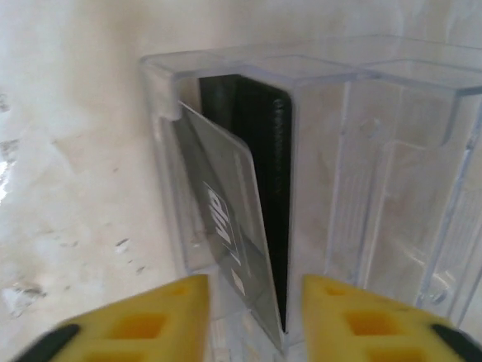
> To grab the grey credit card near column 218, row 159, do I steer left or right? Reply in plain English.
From the hand's current position, the grey credit card near column 218, row 159 is to the left.
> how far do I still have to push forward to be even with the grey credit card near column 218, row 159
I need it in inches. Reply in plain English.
The forward distance from the fingertips along the tool axis to the grey credit card near column 218, row 159 is 0.7 inches.
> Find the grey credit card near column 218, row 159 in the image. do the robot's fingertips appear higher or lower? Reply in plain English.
In the image, the robot's fingertips appear lower than the grey credit card near column 218, row 159.
